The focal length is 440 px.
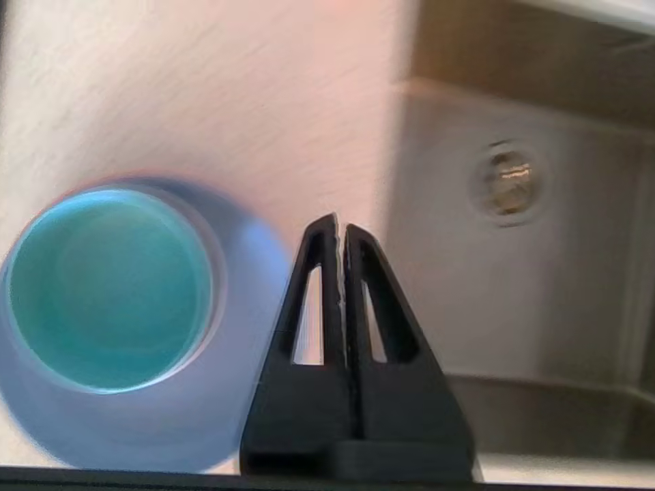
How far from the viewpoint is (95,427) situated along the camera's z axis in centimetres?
29.4

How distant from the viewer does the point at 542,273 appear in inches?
25.83

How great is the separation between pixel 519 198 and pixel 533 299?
14.5cm

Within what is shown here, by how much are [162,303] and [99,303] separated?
0.043 meters

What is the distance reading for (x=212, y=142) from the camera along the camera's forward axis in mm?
333

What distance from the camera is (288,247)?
0.346 m

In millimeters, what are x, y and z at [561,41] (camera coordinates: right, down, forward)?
(241, -212, 479)

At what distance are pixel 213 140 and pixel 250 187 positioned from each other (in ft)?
0.149

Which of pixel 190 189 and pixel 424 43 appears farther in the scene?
pixel 424 43

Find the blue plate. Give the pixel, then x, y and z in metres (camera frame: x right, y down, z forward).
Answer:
(149, 429), at (-0.130, 0.133, 0.309)

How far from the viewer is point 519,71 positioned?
538 mm

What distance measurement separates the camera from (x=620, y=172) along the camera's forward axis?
69.2cm

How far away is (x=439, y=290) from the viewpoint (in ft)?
2.007

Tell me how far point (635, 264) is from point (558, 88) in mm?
313

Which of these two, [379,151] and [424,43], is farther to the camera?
[424,43]

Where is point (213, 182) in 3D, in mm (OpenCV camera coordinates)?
(-87, -48, 333)

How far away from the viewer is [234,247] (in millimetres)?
325

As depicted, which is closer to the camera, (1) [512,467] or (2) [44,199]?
(2) [44,199]
